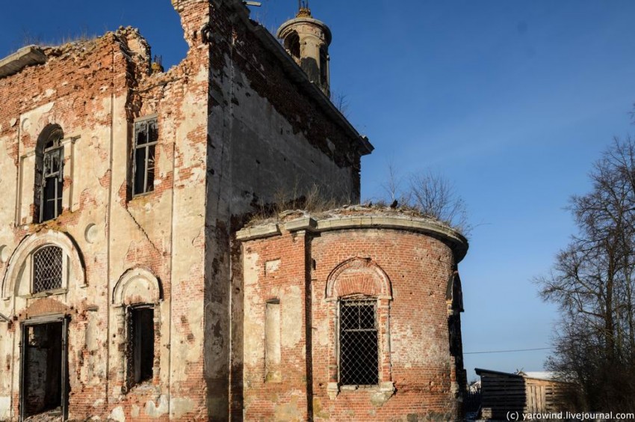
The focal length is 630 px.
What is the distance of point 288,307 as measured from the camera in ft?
41.2

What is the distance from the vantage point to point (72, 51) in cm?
1532

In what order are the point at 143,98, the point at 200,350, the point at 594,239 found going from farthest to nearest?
the point at 594,239
the point at 143,98
the point at 200,350

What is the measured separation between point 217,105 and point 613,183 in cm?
1665

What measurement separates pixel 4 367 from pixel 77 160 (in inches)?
202

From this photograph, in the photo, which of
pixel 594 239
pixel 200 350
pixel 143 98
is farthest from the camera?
pixel 594 239

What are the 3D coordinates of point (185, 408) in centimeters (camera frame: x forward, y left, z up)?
(1184, 250, -373)

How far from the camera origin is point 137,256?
521 inches

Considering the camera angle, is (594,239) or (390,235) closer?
(390,235)

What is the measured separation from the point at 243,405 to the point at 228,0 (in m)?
8.72

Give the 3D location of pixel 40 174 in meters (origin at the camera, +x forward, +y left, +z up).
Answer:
(15.70, 6.94, 0.91)

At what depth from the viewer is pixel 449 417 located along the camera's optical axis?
12461mm

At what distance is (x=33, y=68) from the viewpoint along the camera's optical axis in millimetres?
16094

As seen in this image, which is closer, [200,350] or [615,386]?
[200,350]

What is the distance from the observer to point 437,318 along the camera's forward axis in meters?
12.8

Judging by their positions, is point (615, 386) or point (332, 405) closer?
point (332, 405)

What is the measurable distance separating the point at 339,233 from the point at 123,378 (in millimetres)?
5342

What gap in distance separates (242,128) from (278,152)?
1764 millimetres

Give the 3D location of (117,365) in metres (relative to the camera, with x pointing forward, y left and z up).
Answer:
(12.96, 4.14, -3.20)

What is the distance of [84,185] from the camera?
1445cm

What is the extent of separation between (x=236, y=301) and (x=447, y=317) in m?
4.43

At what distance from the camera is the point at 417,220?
41.7 feet

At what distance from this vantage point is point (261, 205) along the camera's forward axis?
14.5m
